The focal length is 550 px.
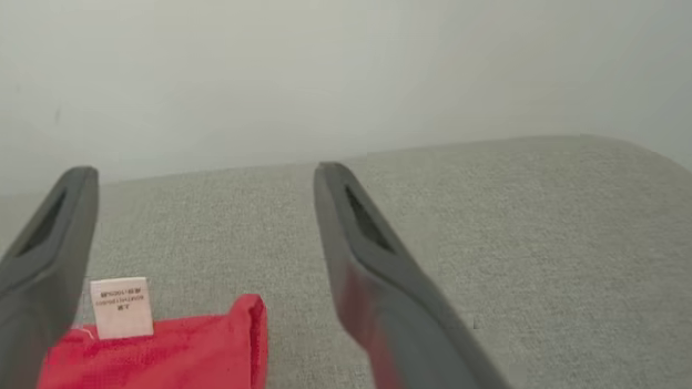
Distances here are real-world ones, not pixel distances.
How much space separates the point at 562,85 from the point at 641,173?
22.0 cm

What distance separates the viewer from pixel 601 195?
1.278 feet

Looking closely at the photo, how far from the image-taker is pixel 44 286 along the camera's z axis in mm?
76

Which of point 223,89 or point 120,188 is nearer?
point 120,188

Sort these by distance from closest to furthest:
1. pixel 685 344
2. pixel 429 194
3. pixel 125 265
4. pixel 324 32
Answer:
pixel 685 344 → pixel 125 265 → pixel 429 194 → pixel 324 32

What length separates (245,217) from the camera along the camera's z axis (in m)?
0.35

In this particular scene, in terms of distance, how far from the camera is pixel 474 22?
0.56 meters

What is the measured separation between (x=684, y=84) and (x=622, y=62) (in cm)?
8.0

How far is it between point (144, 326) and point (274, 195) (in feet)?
0.49

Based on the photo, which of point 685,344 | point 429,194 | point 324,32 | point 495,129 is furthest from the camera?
point 495,129

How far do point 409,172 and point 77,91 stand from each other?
0.34 m

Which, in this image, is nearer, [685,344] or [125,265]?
[685,344]

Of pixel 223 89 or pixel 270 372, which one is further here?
pixel 223 89

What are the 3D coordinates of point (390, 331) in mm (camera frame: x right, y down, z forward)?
(6, 19, 81)

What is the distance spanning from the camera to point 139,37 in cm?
49.6

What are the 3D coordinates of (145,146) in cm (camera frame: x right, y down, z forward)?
(-21.3, -4.9, 56.0)

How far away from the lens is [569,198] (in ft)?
1.25

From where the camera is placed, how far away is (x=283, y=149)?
1.944 ft

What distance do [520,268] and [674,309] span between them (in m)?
0.07

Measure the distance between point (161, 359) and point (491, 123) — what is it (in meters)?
0.47

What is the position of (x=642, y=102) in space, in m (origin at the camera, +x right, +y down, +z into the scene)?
(0.310, -0.101, 0.645)

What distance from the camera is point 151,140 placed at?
557mm

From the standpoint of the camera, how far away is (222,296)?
29.1 cm
